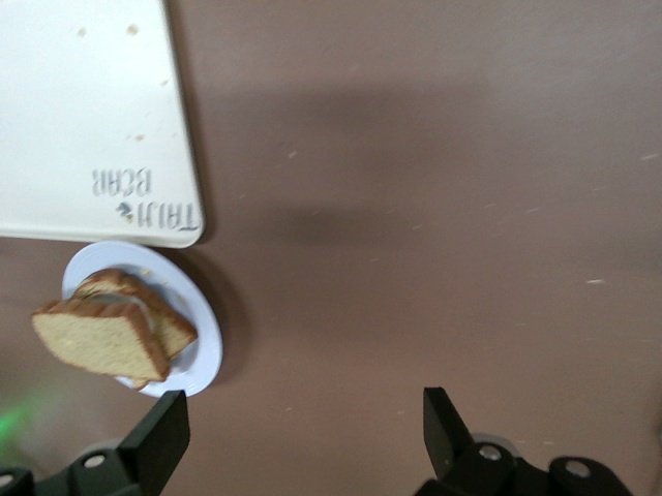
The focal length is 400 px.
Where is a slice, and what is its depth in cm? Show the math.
Pixel: (99, 338)
Opposite edges: (34, 327), (160, 345)
Span in pixels = √((160 − 34)² + (345 − 327)²) = 127 px
Actual span ≈ 14.6 cm
Depth = focal length × actual span / span in pixels = 400 × 14.6 / 127 = 46.0 cm
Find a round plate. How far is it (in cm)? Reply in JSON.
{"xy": [193, 369], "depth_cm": 49.6}
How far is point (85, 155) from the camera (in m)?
0.445
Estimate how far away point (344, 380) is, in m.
0.468
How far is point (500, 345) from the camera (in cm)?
39.5
